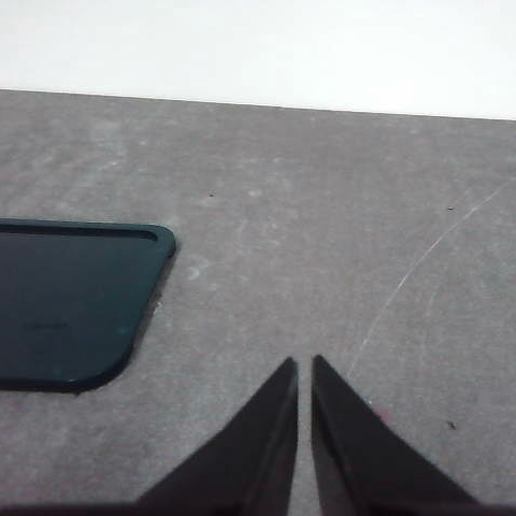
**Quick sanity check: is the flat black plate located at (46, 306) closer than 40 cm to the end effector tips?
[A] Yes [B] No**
[A]

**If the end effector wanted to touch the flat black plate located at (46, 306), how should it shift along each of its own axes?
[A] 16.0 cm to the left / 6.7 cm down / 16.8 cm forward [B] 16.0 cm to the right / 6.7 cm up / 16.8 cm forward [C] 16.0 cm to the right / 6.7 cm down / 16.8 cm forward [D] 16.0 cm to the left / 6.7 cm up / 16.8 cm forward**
[A]

